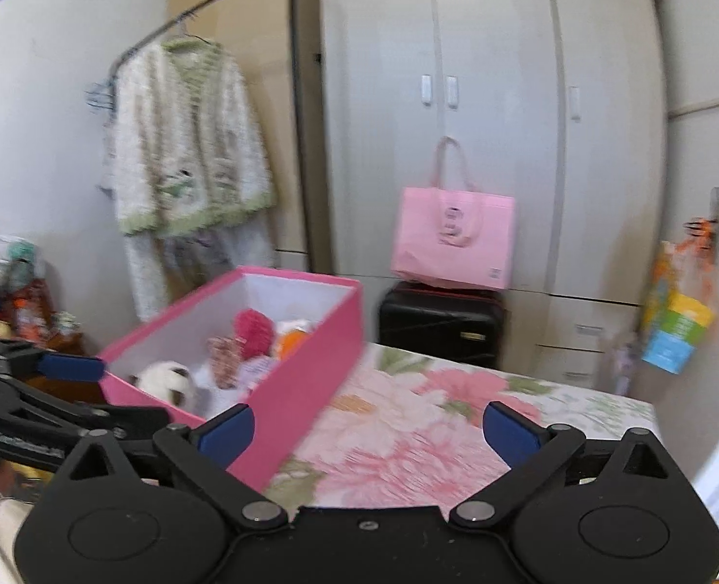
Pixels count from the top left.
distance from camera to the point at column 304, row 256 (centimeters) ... 139.3
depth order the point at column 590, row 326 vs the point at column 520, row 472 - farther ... point at column 590, row 326
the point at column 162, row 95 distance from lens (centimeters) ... 84.5
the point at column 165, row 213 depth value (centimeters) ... 95.1
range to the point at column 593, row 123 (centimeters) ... 78.7
